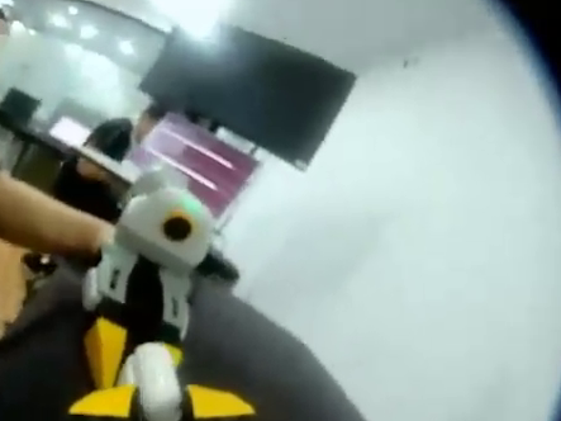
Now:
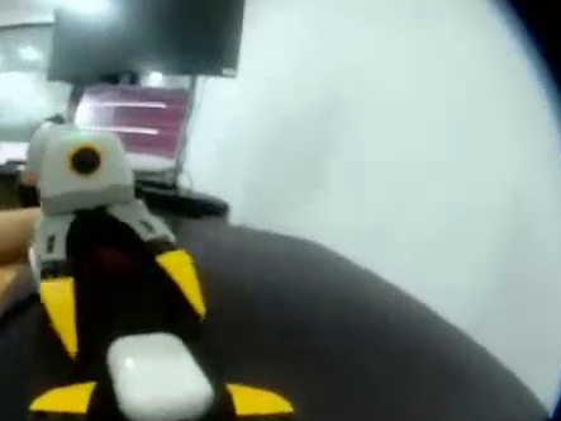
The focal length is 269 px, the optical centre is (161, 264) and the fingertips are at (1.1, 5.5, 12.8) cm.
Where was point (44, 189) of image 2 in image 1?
[129, 223]
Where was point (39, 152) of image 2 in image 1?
[139, 192]
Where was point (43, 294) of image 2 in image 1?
[100, 330]
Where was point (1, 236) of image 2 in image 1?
[53, 227]
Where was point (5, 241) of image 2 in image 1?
[57, 233]
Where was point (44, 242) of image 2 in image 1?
[110, 273]
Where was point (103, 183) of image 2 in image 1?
[178, 253]
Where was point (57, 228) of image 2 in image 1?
[123, 264]
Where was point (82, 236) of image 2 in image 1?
[136, 285]
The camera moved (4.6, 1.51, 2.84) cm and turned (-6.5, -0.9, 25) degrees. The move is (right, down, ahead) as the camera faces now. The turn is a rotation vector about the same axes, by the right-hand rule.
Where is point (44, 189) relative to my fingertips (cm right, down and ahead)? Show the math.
Same point in image 1: (129, 223)
Lens distortion: too large to triangulate
Depth: about 18.6 cm
Right of the camera: about -8.9 cm
Down from the camera: about -5.7 cm
From the fingertips = (right, down, depth) - fingertips = (-8.9, -5.7, 18.6) - (1.1, 5.5, 12.8) = (-10.0, -11.2, 5.8) cm
Would the fingertips close on that exact spot? no
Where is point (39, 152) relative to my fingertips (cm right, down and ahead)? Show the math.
Same point in image 1: (139, 192)
Lens distortion: too large to triangulate
Depth: about 18.9 cm
Right of the camera: about -9.9 cm
Down from the camera: about -9.1 cm
From the fingertips = (right, down, depth) - fingertips = (-9.9, -9.1, 18.9) - (1.1, 5.5, 12.8) = (-11.0, -14.6, 6.1) cm
Would the fingertips close on that exact spot? no
